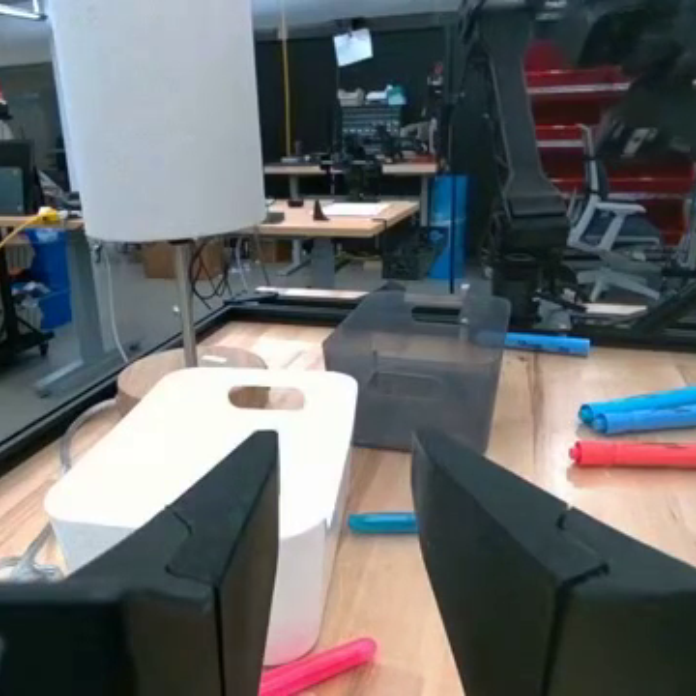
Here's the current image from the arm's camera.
[request] how much distance between gripper fingers and the red marker near (677, 455)
I need it in cm. Leave out the unit.
[reply] 43.9
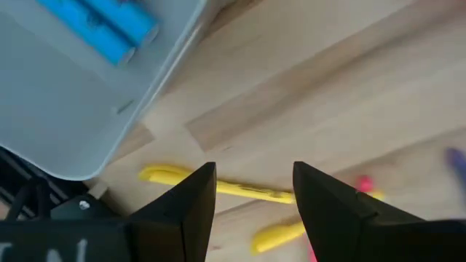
[request] how much distance between gripper fingers and the yellow marker near (272, 236)
I need it in cm. Leave out the unit.
[reply] 14.1
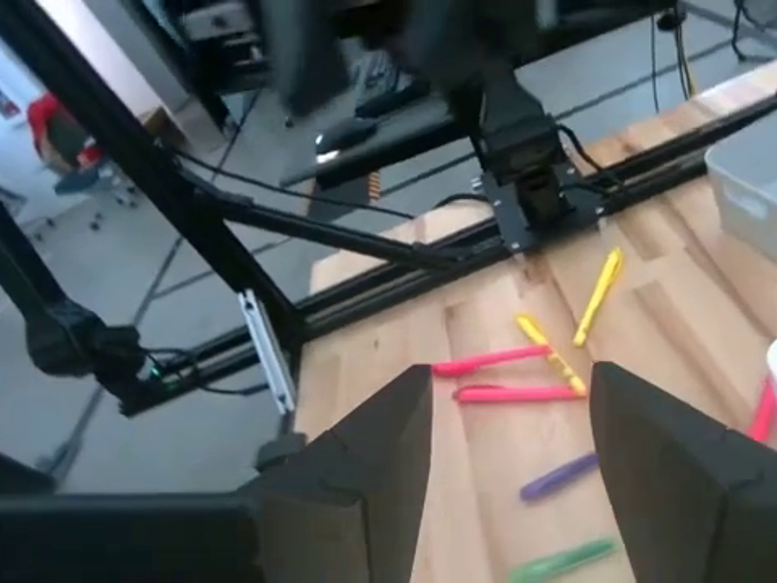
[request] how much distance between gripper fingers and the purple marker near (575, 468)
I need it in cm. Leave out the unit.
[reply] 34.8
